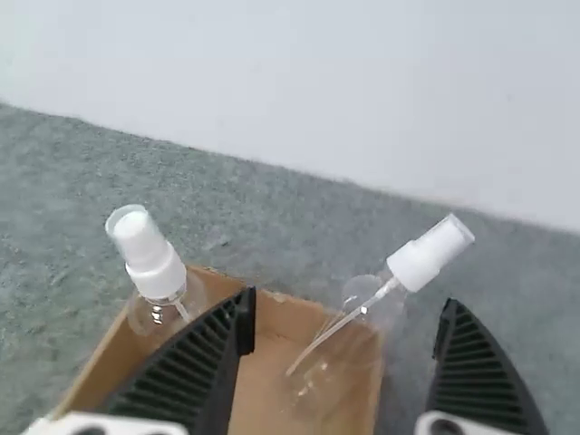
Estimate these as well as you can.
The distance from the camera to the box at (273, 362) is 13.6 inches.
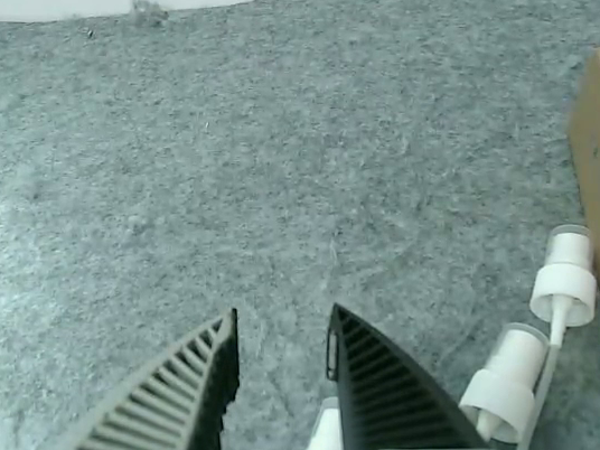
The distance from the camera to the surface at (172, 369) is 4.0 inches.
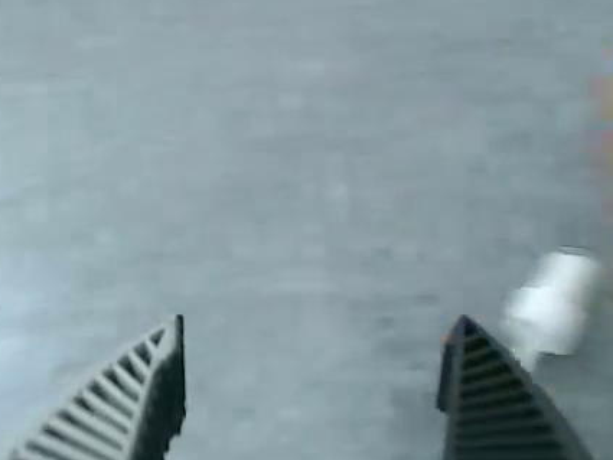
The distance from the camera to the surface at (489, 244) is 11.3 inches.
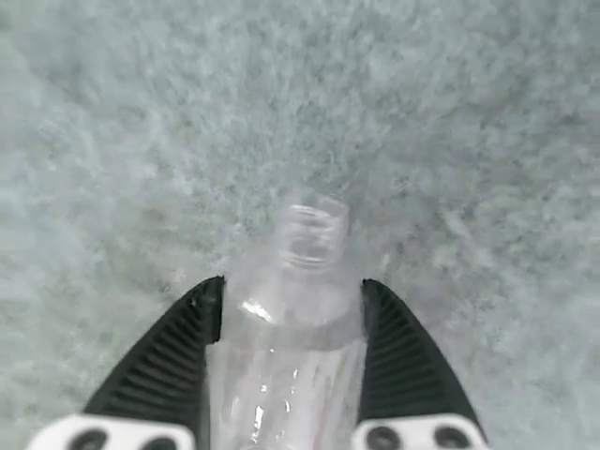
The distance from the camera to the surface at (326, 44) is 5.1 inches.
